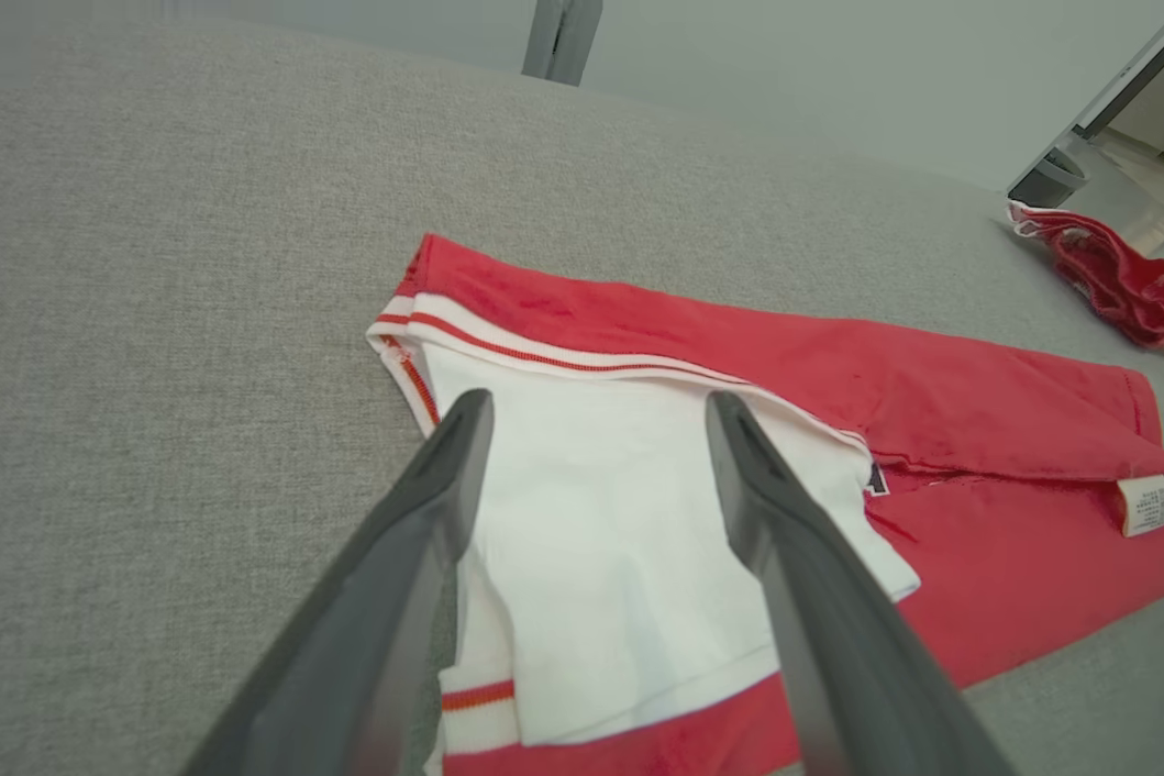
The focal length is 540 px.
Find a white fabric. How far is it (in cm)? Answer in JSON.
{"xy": [629, 628], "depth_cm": 14.0}
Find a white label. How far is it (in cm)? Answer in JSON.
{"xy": [1146, 490], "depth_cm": 25.6}
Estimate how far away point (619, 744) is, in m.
0.13
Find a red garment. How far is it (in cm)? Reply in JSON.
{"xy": [1141, 298], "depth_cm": 39.2}
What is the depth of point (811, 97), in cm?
77.5
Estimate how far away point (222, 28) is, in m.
0.29
